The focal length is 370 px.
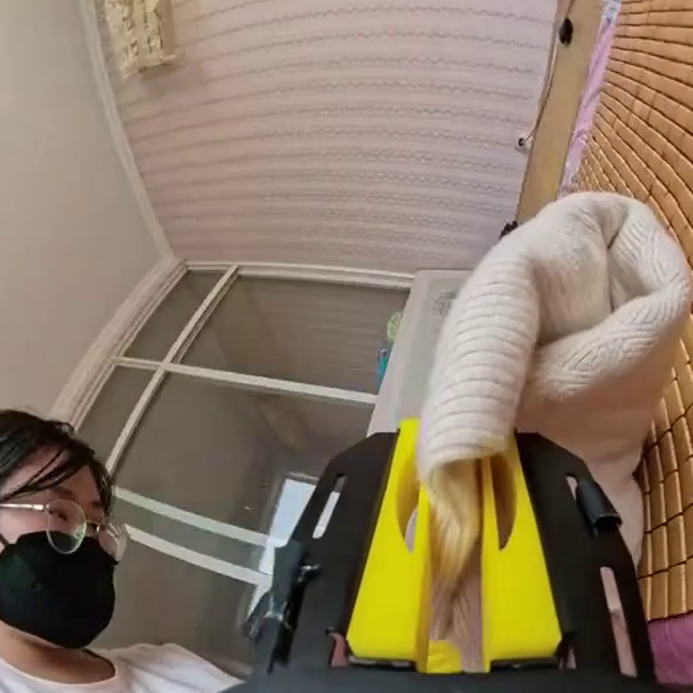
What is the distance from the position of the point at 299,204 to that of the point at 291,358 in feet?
3.106

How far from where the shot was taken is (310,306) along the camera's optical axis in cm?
254.7

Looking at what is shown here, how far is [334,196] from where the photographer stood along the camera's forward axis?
2.224m

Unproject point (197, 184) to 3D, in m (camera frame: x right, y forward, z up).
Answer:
(-1.019, 2.377, 1.075)

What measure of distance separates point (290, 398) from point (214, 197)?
1.432 m

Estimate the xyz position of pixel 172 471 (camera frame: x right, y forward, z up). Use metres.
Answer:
(-1.011, 1.973, -0.642)

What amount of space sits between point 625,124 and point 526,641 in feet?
2.402

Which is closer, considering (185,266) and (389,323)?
(389,323)

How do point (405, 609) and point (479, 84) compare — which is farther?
point (479, 84)

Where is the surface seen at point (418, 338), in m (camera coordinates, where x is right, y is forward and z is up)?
(0.398, 2.094, 0.049)

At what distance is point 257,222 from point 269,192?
0.273 meters

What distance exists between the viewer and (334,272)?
2640 millimetres

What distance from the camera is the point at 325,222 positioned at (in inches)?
93.99

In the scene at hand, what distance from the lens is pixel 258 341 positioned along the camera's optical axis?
244.1 cm

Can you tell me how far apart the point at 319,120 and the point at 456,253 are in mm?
1130

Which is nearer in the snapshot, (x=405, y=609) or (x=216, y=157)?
(x=405, y=609)

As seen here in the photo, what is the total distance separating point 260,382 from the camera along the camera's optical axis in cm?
222.0

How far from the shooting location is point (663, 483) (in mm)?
246

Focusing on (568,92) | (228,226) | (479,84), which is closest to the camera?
(568,92)

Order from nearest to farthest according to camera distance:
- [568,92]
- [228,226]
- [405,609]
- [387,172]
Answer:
[405,609] → [568,92] → [387,172] → [228,226]

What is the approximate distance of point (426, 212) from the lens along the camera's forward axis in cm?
214.3

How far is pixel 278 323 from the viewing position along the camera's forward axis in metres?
2.500

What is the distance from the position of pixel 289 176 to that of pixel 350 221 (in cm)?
46.5
